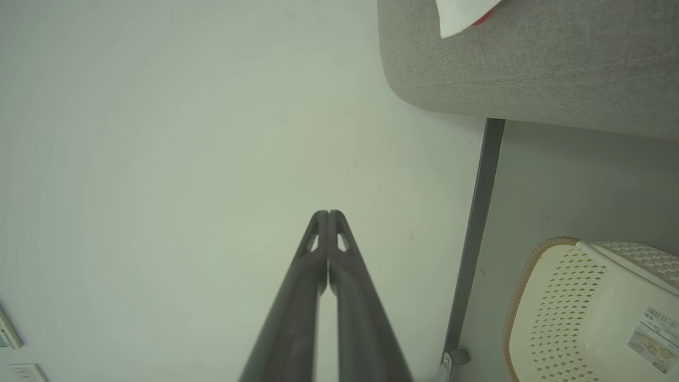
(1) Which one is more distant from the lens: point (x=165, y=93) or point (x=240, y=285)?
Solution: point (x=240, y=285)
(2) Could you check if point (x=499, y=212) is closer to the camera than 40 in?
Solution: Yes
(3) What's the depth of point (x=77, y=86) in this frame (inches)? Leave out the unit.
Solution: 17.7
